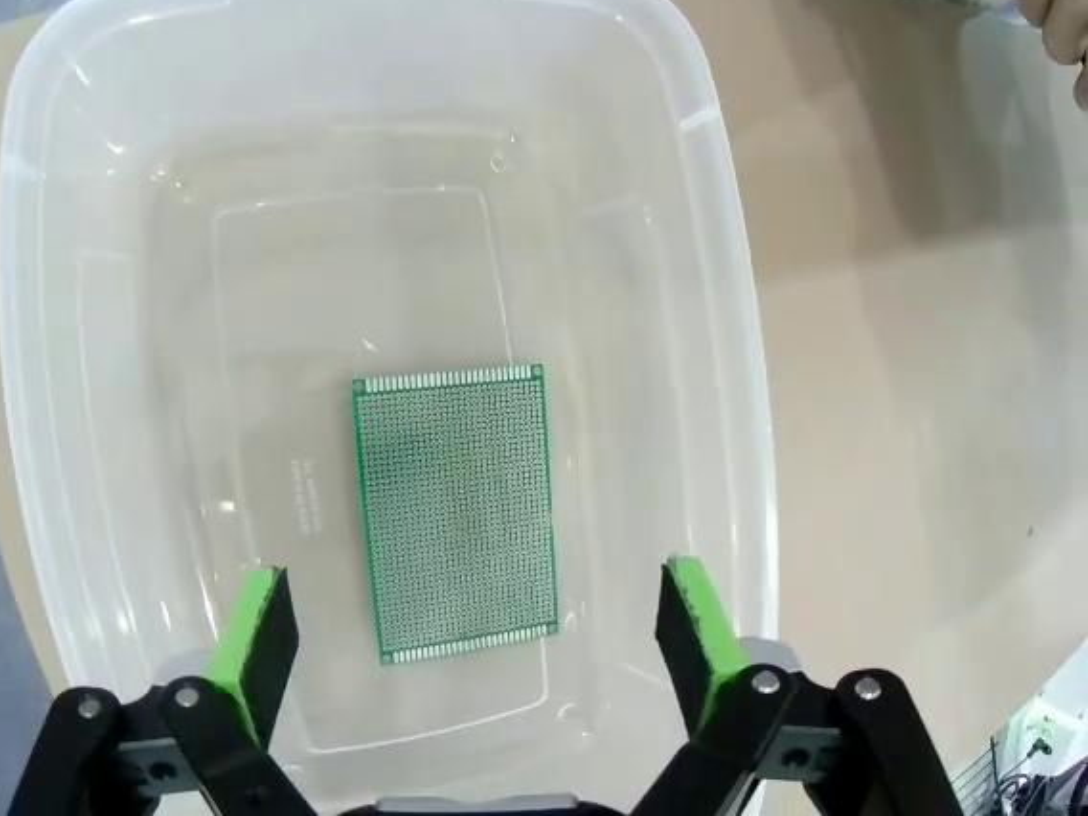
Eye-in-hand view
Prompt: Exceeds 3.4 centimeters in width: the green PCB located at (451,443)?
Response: Yes.

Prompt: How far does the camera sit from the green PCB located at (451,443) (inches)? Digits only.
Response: 10.8

